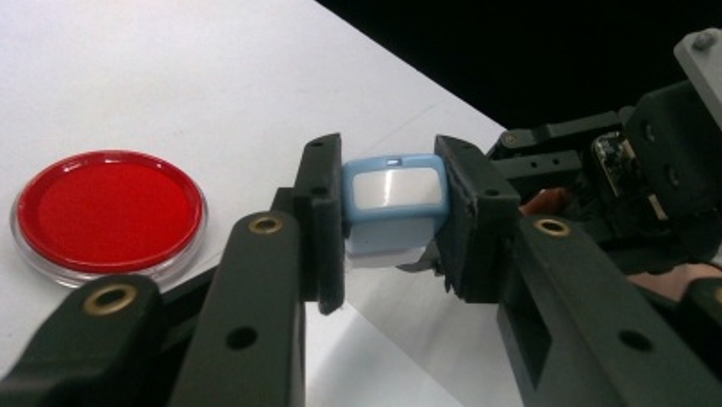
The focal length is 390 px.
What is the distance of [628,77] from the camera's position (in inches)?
26.15

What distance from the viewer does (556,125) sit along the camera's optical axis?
17.0 cm

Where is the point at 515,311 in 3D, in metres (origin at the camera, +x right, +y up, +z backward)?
(0.032, -0.023, -0.081)

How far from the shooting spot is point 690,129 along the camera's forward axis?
0.420ft

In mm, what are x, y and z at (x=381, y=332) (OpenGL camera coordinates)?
(11, -70, -207)

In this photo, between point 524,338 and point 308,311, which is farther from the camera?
point 308,311

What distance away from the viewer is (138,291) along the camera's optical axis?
6.0 cm

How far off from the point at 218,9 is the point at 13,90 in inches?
8.80

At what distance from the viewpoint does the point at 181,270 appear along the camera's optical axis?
18.7 centimetres

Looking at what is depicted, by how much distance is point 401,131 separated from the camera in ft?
1.206

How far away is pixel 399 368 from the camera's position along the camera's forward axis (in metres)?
0.197

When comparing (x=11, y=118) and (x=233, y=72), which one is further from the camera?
(x=233, y=72)

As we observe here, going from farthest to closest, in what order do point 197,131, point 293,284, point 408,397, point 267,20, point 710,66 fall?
1. point 267,20
2. point 197,131
3. point 408,397
4. point 710,66
5. point 293,284

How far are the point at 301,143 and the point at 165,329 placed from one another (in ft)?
0.785

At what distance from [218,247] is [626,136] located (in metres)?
0.194

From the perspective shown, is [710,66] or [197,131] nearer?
[710,66]

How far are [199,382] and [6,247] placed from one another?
0.578ft

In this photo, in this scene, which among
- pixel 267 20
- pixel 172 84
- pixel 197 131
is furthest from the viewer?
pixel 267 20

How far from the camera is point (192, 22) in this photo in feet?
1.163

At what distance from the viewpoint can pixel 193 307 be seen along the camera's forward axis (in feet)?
0.246

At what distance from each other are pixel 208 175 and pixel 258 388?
8.29 inches

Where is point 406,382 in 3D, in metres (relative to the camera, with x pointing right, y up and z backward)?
(0.023, -0.090, -0.193)

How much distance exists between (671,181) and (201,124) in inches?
10.19
